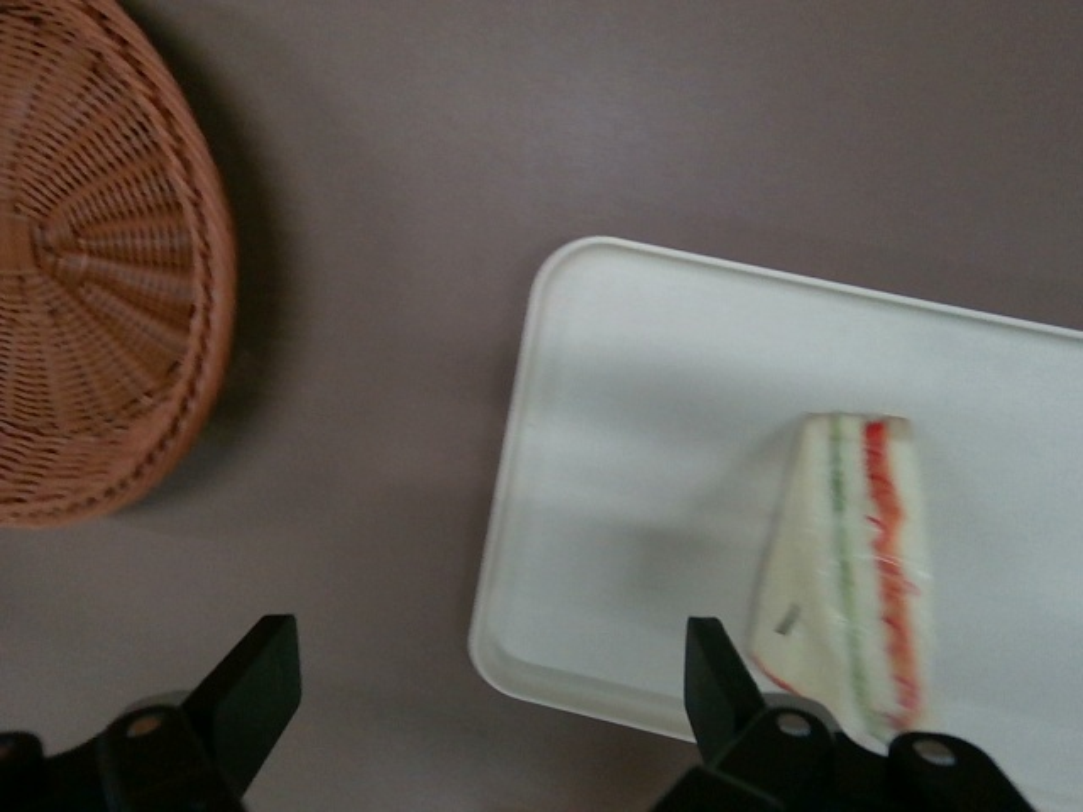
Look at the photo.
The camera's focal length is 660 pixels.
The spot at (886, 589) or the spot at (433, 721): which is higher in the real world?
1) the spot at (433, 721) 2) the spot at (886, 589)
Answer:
2)
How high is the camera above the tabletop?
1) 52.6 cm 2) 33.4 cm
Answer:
2)
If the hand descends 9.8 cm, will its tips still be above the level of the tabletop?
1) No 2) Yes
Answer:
2)
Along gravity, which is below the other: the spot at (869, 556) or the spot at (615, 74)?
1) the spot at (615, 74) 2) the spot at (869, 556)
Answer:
1)
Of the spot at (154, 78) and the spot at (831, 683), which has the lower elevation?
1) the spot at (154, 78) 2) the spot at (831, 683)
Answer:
1)
